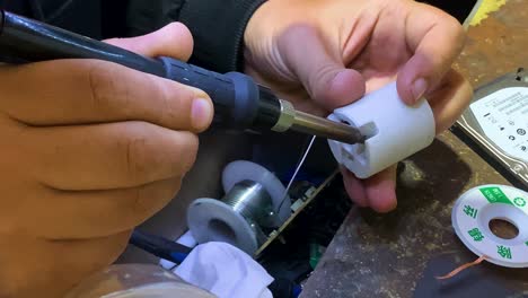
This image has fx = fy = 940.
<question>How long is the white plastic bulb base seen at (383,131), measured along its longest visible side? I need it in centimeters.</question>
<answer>4.7</answer>
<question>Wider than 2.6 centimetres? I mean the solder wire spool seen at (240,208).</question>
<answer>yes</answer>
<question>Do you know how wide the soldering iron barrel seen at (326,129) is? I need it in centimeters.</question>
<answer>0.7</answer>
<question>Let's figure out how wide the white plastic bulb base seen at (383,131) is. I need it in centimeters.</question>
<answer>3.3</answer>
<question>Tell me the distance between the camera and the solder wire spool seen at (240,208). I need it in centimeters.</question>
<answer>47.1</answer>
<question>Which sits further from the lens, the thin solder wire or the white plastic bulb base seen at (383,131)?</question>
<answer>thin solder wire</answer>
